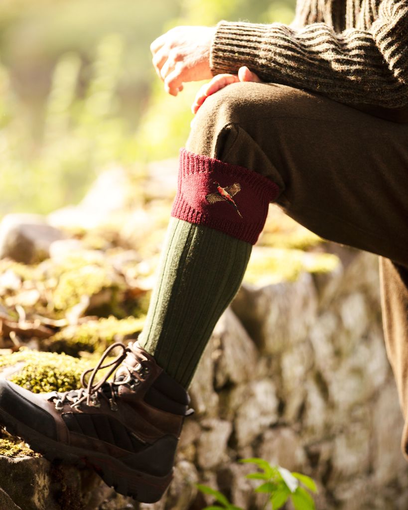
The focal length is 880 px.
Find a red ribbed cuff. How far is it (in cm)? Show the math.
Location: (222, 196)
Edges: (179, 177), (265, 214)
Apparent size = √((265 - 179)² + (214 - 177)²) = 94 px
True size ≈ 13.8 cm
Depth = focal length × true size / apparent size = 880 × 13.8 / 94 = 129.2 cm
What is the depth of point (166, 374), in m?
1.33
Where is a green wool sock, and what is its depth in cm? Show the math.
Location: (192, 294)
Edges: (166, 370), (213, 228)
Apparent size = √((213 - 166)² + (370 - 228)²) = 150 px
True size ≈ 22.3 cm
Depth = focal length × true size / apparent size = 880 × 22.3 / 150 = 130.8 cm
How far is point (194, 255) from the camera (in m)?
1.29
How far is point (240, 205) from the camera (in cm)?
129.0
